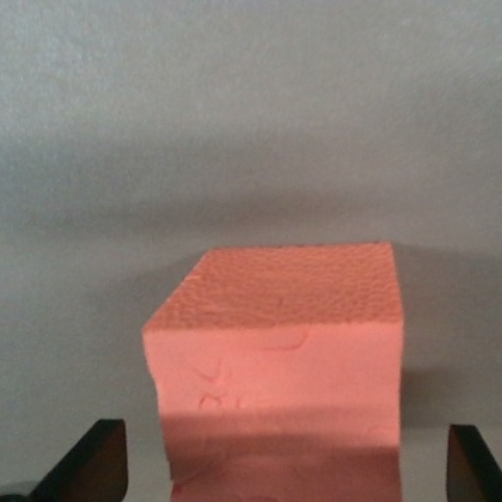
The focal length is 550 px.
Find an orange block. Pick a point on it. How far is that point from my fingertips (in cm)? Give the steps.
Where the fingertips would meet: at (288, 455), depth ≈ 16.4 cm
Orange block: at (280, 376), depth ≈ 11.9 cm
Ahead = object depth - fingertip depth = 11.9 - 16.4 = -4.5 cm
Right of the fingertips ≈ 0.1 cm
Down from the fingertips ≈ -3.5 cm
Distance = √(ahead² + right² + down²) = √((-4.5)² + 0.1² + (-3.5)²) = 5.7 cm
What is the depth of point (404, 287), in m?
0.17
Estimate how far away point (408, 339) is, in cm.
18.0
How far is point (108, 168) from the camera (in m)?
0.17
